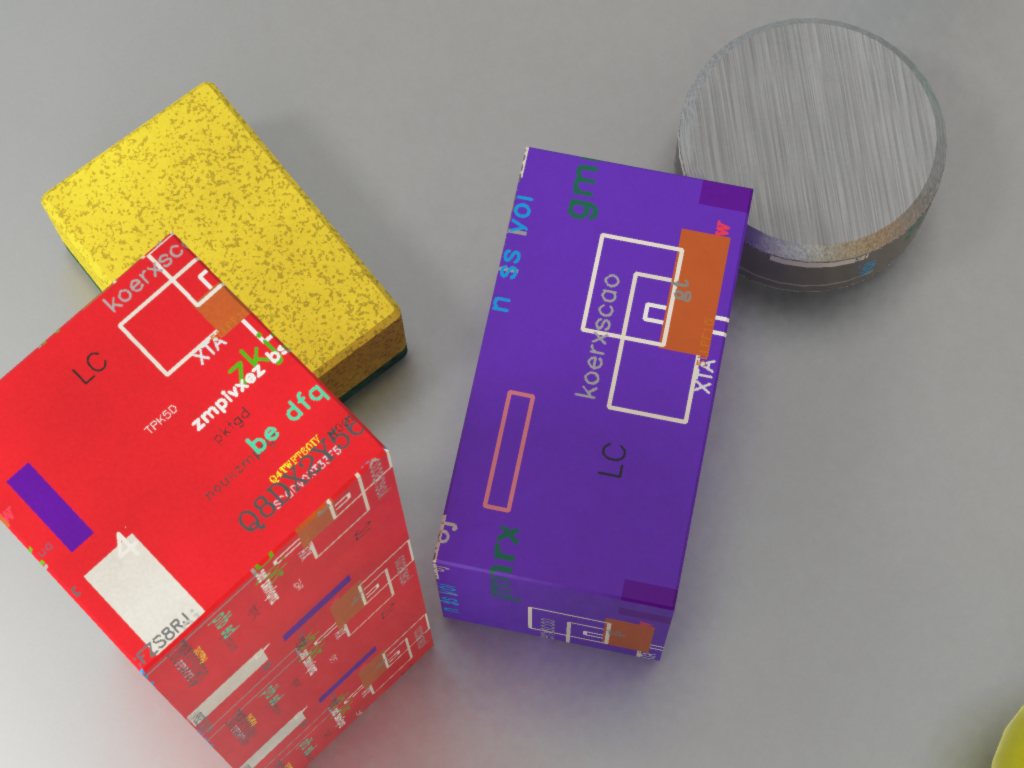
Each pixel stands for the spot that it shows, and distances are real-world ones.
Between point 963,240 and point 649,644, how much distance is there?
0.579 ft

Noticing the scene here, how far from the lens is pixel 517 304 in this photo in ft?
2.016

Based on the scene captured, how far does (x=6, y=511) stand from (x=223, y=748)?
0.121 metres

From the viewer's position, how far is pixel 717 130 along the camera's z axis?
2.214 ft

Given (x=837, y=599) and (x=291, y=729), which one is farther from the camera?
(x=837, y=599)

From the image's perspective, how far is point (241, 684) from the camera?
0.510 meters

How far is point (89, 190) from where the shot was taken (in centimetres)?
66.6

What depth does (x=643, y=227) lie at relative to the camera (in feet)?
2.039

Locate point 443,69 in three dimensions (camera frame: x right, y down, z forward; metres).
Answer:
(-0.023, -0.107, 0.721)

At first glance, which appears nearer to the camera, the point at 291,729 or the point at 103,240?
the point at 291,729

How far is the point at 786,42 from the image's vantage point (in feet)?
2.244

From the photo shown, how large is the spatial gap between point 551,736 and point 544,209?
0.161 m

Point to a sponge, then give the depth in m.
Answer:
(234, 233), 0.661 m

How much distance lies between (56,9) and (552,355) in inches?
9.40

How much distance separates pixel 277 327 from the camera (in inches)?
25.64

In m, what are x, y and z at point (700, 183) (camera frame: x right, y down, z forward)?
(0.055, -0.059, 0.626)

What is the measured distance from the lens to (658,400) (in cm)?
60.5

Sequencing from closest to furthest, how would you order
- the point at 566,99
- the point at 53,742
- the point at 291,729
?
the point at 291,729 → the point at 53,742 → the point at 566,99
